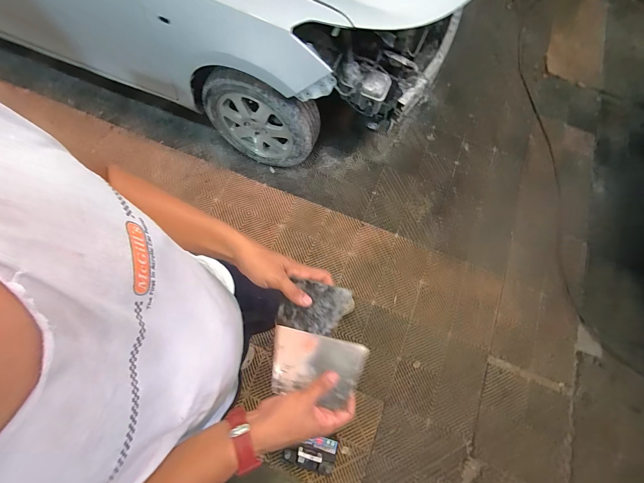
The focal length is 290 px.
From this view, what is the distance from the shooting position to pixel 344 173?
1723 mm

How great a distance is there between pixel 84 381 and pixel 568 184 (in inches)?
91.58

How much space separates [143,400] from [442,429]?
1.437 metres

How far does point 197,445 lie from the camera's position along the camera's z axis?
0.369 metres

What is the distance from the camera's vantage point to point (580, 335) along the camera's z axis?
58.42 inches

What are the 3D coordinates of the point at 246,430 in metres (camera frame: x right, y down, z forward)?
(-0.097, 0.243, 0.376)

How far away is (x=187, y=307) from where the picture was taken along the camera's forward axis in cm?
33.7

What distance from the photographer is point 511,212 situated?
1714mm

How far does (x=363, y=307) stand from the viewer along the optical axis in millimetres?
1490

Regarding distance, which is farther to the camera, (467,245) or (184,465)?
(467,245)

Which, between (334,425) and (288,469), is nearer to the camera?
(334,425)

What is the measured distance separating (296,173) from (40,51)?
54.17 inches

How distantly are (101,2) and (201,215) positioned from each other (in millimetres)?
1287

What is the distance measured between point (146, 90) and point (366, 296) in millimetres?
1547

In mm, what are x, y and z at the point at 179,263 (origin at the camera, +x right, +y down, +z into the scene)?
(-164, 25, 336)

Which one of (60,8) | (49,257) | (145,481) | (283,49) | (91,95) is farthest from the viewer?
(91,95)

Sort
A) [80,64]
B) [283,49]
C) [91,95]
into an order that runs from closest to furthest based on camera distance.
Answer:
[283,49]
[80,64]
[91,95]

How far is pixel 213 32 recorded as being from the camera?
1.033 m

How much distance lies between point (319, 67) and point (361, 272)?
96.3cm

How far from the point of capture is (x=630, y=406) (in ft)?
4.491

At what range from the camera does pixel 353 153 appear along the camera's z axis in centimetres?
180.1

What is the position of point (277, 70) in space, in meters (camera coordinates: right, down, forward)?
(-0.162, -0.631, 1.078)

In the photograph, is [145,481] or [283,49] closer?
[145,481]
